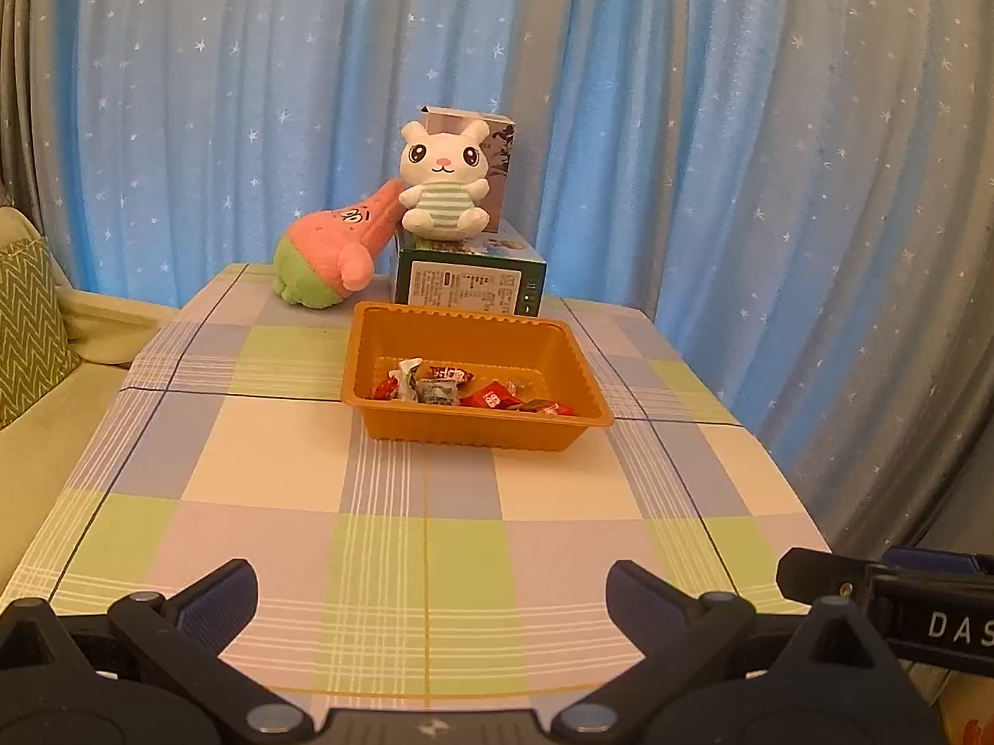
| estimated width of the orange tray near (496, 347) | 27.6 centimeters |
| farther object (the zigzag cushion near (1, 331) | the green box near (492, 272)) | The zigzag cushion |
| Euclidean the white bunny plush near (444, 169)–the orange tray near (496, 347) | 25.7 centimeters |
